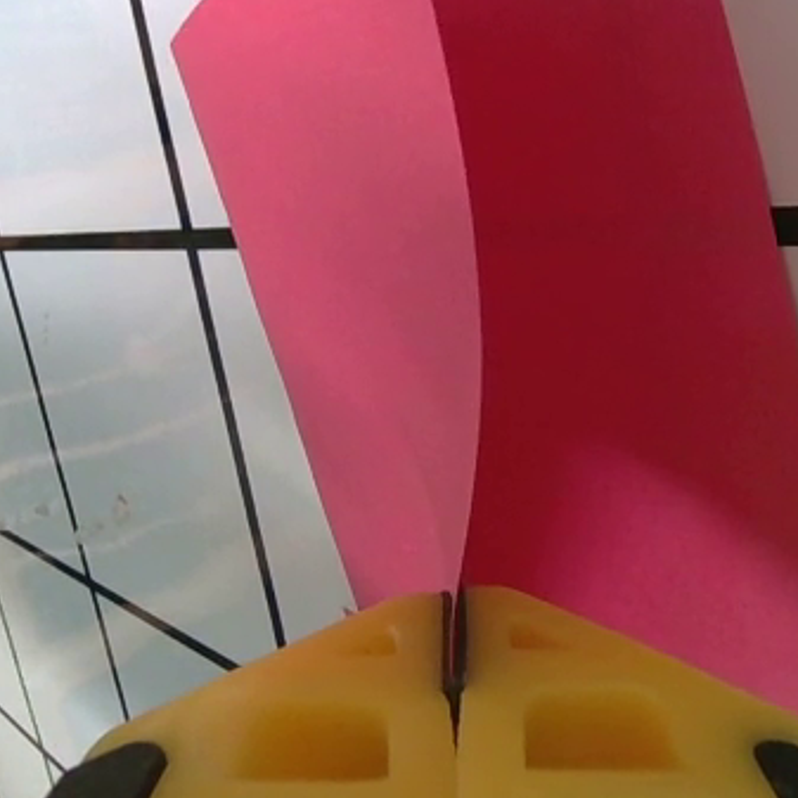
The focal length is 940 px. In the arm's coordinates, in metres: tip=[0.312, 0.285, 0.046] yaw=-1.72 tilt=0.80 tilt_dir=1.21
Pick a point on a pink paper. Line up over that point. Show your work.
Pink paper: pixel (311, 65)
Where the gripper would land: (640, 520)
Offset right in the image ~ -0.058 m
Offset up in the image ~ 0.053 m
Image right, in the arm's axes = (cos(yaw), sin(yaw)) = (cos(-1.72), sin(-1.72)) = (-0.149, -0.989)
Image up, in the arm's axes = (-sin(yaw), cos(yaw)) = (0.989, -0.149)
Move = offset right * image right + offset up * image up = -0.058 * (-0.149, -0.989) + 0.053 * (0.989, -0.149) = (0.061, 0.049) m
Goal = tip + move = (0.312, 0.285) + (0.061, 0.049) = (0.373, 0.334) m
Distance to move = sqrt(0.061**2 + 0.049**2) = 0.078 m
Lined up to begin with (within 0.02 m)? 0.078 >= 0.02, so no
